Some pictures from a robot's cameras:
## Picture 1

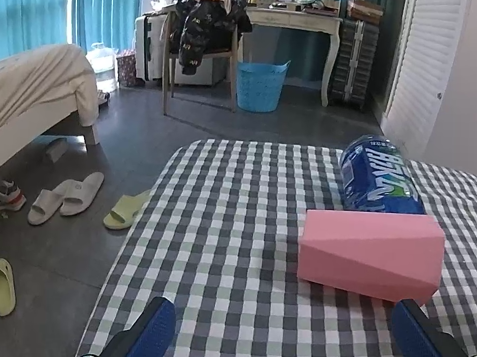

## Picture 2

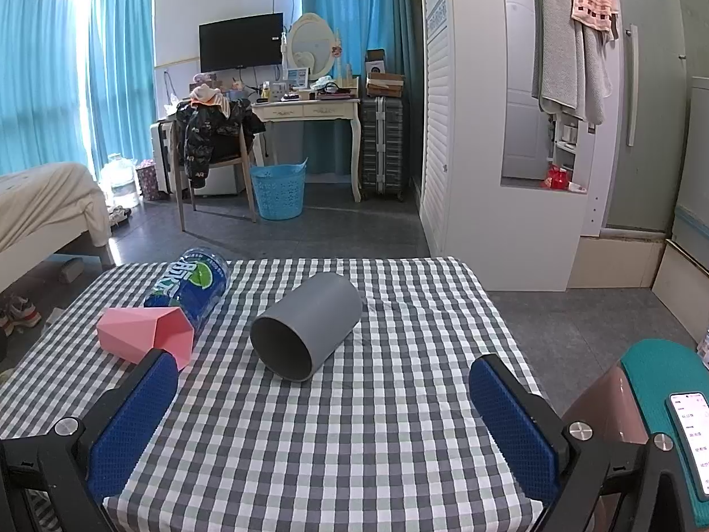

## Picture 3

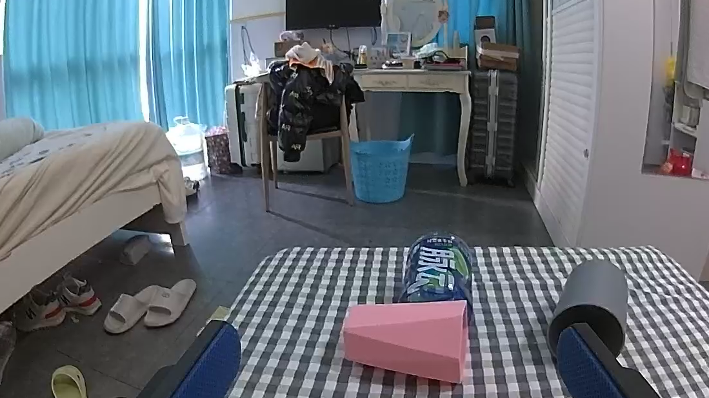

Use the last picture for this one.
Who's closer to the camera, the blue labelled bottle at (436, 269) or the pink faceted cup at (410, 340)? pink faceted cup
